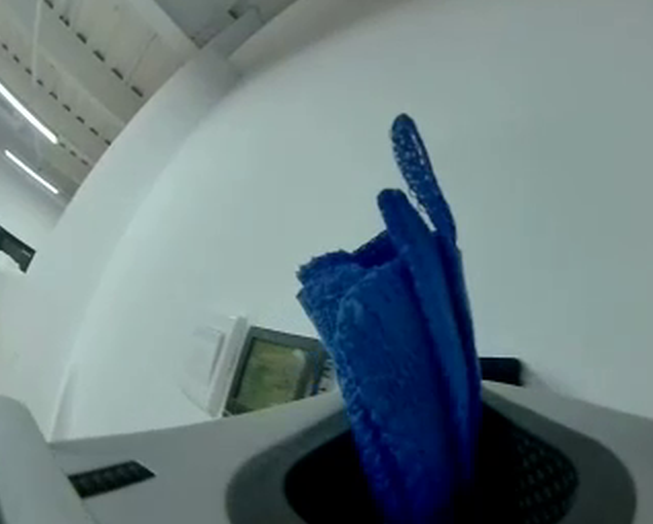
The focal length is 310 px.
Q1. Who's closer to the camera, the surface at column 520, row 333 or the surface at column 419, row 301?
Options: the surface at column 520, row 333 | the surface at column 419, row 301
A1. the surface at column 419, row 301

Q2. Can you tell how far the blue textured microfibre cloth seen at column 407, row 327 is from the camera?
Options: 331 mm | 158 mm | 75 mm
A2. 75 mm

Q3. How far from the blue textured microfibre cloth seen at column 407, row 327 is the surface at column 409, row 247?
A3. 21 mm

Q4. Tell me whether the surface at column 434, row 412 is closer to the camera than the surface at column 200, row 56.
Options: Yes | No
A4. Yes

